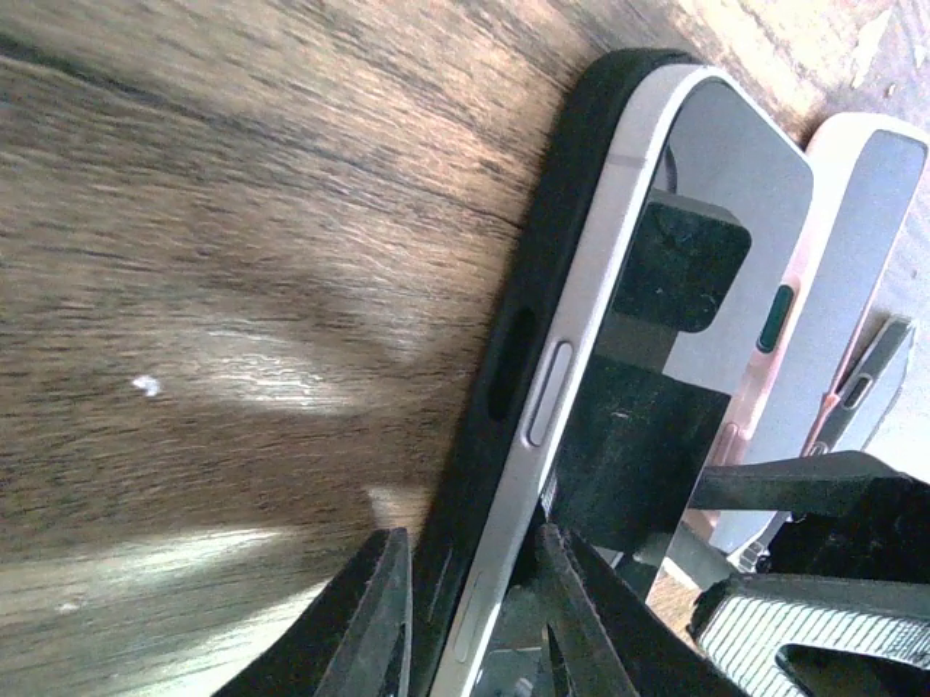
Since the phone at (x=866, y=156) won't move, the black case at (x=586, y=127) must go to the right in the image to meet it.
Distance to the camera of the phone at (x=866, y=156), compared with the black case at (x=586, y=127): farther.
